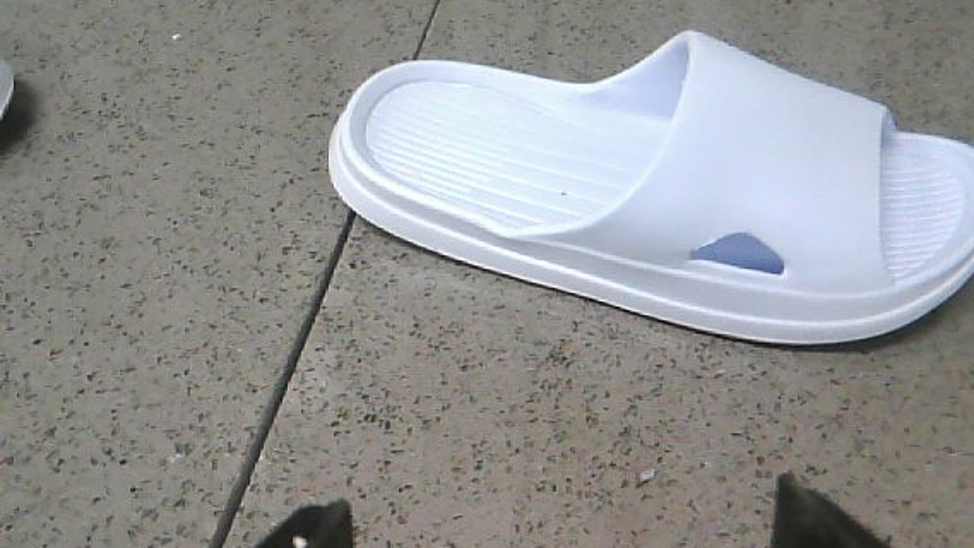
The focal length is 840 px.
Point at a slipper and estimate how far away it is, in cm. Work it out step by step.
Pixel: (709, 189)
Edges: (629, 308), (708, 37)
Size in the image = sqrt((708 - 629)^2 + (308 - 37)^2) = 282 px
Actual size ≈ 10.0 cm
Depth = focal length * actual size / size in the image = 840 * 10.0 / 282 = 29.8 cm
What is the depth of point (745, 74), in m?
0.292
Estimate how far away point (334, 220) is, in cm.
32.2
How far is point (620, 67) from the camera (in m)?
0.393
